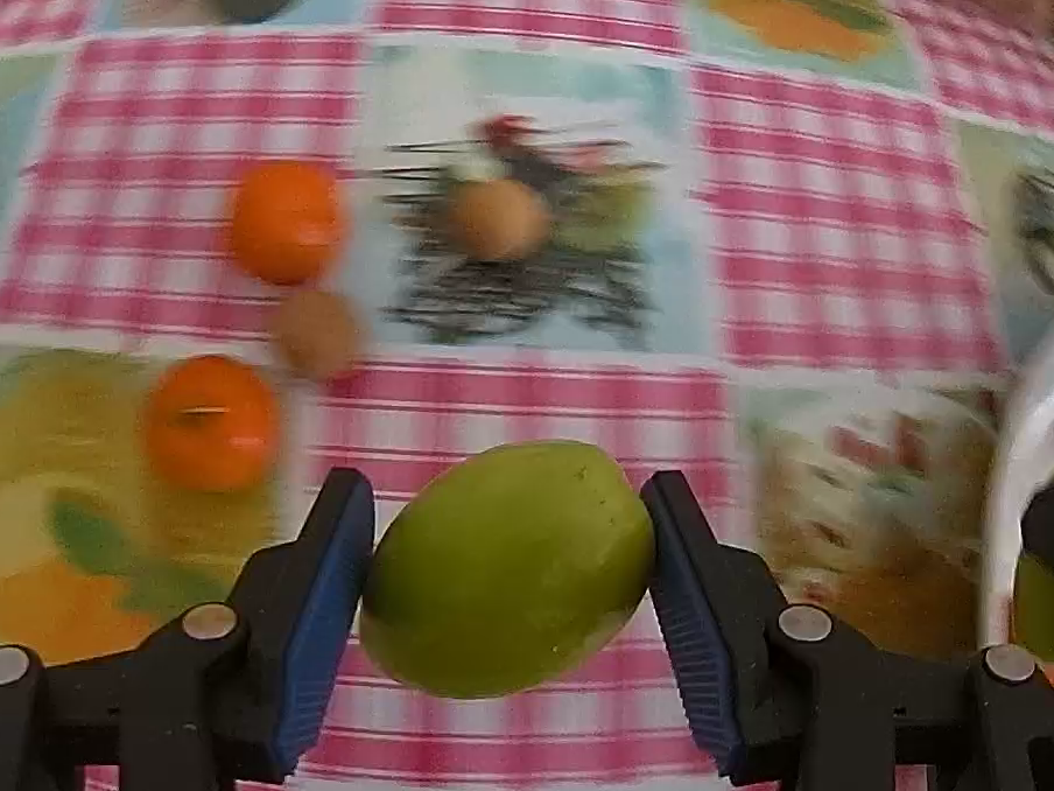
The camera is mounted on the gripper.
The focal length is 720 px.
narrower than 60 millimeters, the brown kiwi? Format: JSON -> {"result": true}
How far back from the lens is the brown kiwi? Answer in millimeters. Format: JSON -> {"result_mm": 190}
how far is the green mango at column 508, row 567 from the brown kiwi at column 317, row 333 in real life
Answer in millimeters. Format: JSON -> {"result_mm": 110}
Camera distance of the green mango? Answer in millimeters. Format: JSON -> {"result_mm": 96}
